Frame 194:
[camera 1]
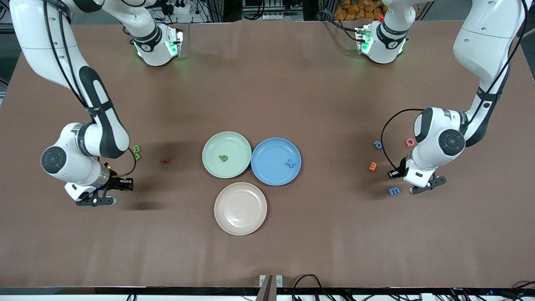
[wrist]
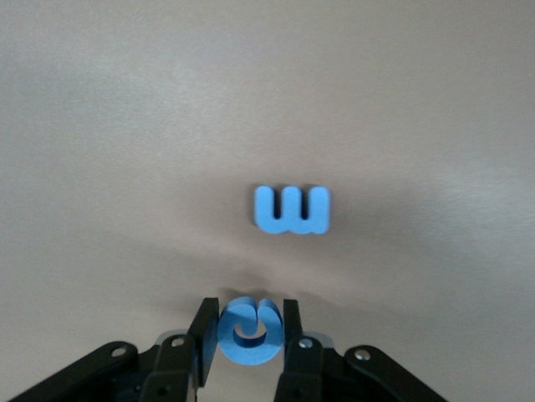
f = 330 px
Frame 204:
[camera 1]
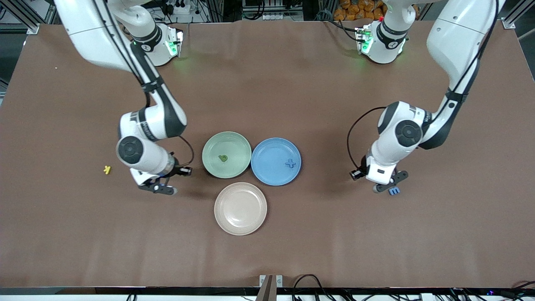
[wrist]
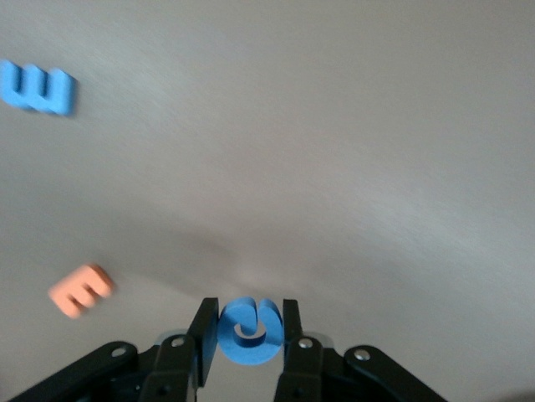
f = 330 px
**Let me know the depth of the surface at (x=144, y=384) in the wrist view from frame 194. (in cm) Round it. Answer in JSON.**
{"answer_cm": 9}

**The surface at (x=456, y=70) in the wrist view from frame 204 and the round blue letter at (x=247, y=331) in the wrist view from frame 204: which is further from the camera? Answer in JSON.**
{"answer": "surface at (x=456, y=70) in the wrist view from frame 204"}

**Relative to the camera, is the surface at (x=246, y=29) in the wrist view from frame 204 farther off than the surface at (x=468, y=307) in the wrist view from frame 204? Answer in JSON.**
{"answer": false}

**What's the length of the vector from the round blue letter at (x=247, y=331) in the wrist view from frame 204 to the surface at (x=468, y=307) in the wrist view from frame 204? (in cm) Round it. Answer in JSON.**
{"answer_cm": 18}

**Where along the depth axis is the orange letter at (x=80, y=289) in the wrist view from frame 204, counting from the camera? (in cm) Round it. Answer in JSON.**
{"answer_cm": 20}

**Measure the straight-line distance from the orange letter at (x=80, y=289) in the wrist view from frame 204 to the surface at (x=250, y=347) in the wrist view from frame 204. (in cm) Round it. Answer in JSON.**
{"answer_cm": 12}

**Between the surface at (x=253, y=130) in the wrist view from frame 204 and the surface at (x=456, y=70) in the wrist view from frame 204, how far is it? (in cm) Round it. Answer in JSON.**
{"answer_cm": 14}

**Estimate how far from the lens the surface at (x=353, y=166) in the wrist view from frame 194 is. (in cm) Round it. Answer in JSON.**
{"answer_cm": 17}

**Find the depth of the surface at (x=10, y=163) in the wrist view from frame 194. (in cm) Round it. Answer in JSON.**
{"answer_cm": 17}

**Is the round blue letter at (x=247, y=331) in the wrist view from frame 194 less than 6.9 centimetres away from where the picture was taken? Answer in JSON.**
{"answer": false}

